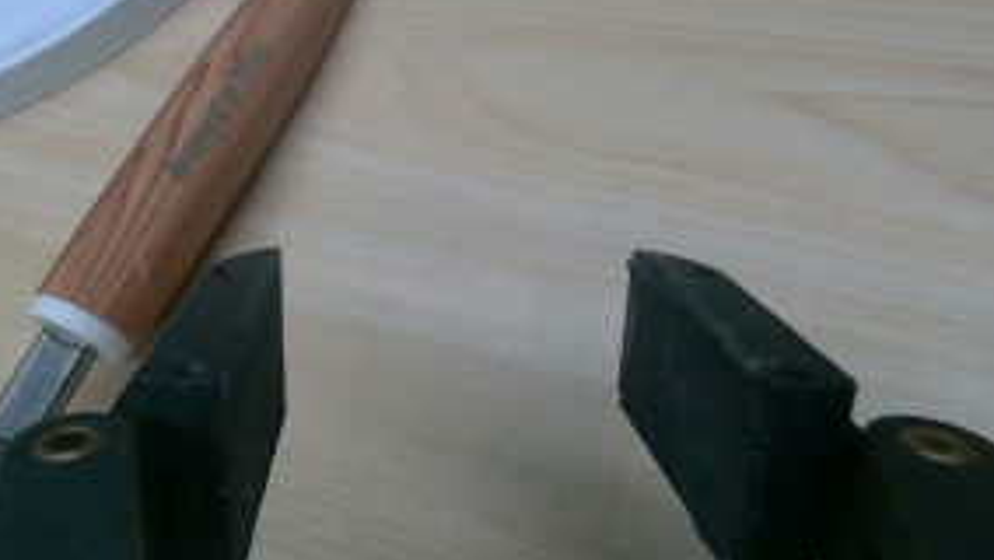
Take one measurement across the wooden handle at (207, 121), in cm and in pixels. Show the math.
True span ≈ 2.2 cm
Edge pixels: (170, 98), (259, 154)
Span in the image = √((259 − 170)² + (154 − 98)²) = 105 px
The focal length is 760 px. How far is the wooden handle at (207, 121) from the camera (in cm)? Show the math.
Depth = focal length × true span / span in the image = 760 × 2.2 / 105 = 15.9 cm
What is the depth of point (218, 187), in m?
0.158
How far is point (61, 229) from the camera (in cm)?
17.8
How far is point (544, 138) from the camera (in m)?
0.163
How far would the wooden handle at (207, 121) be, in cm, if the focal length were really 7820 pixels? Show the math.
Depth = focal length × true span / span in the image = 7820 × 2.2 / 105 = 163.8 cm
